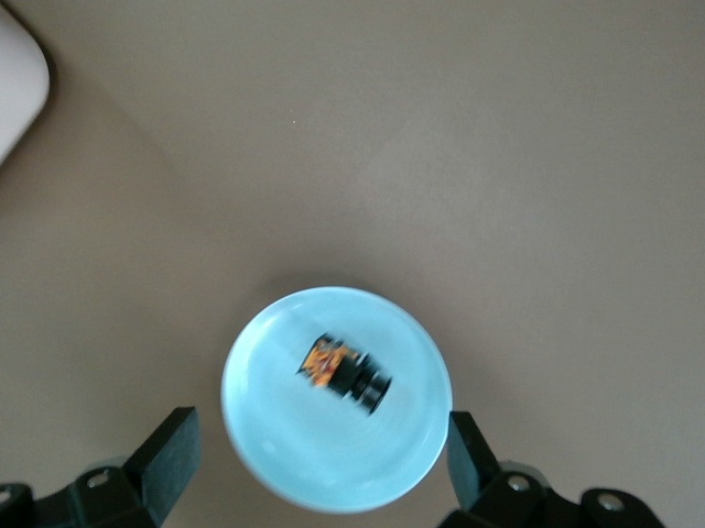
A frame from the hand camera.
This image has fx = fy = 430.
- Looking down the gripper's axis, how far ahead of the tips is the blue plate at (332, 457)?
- Looks like 17.8 centimeters.
